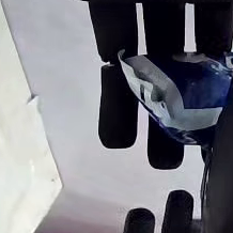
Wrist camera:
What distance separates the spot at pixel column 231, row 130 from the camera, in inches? 2.6 in
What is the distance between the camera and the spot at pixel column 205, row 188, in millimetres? 94 mm
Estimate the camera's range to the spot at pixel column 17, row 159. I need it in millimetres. 519 mm
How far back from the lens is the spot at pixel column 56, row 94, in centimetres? 53.8 cm
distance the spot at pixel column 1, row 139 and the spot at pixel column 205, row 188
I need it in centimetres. 43.0 cm
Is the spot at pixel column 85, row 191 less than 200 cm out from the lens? yes
